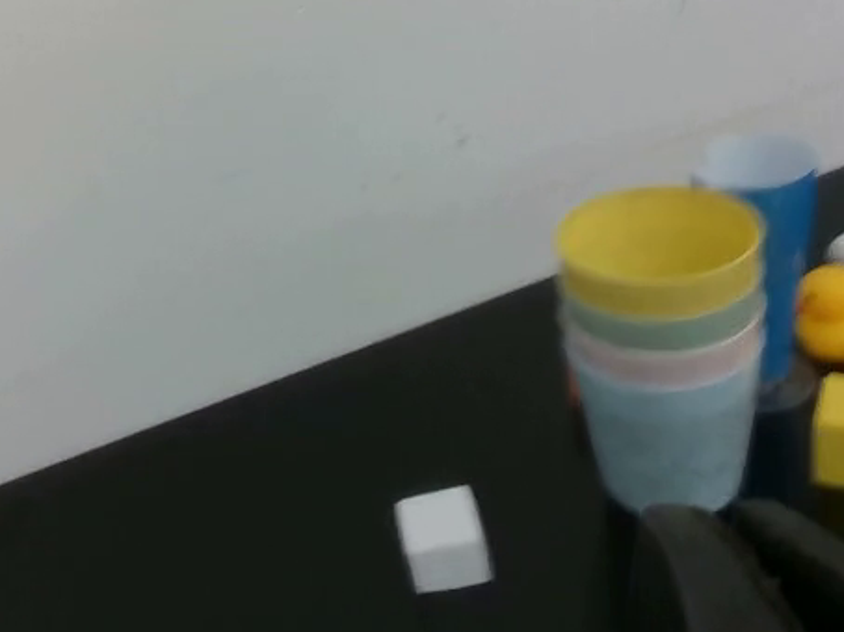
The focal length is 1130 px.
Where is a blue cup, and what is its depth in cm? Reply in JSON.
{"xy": [768, 171], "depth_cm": 52.9}
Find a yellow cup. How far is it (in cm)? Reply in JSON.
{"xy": [664, 250], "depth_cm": 48.6}
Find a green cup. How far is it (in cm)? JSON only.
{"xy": [640, 333], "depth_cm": 45.7}
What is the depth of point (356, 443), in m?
0.623
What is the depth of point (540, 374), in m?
0.641
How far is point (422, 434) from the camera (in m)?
0.618
